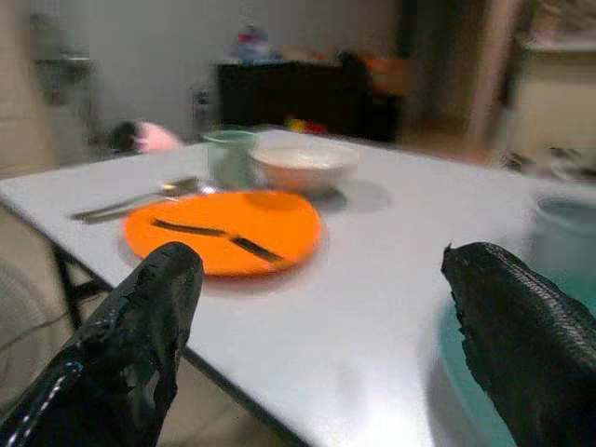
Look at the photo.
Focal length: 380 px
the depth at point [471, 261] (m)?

Around 0.088 meters.

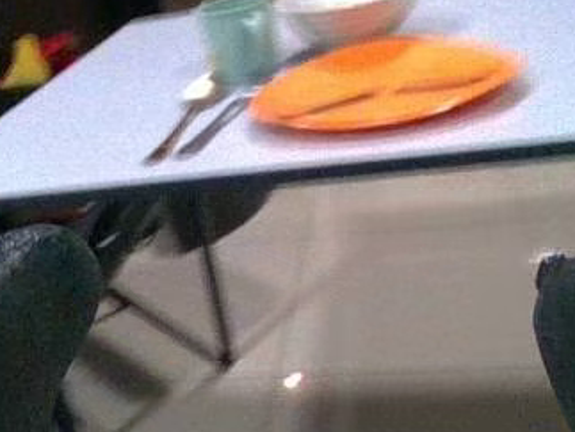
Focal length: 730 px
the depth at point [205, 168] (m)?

Around 0.547 meters.

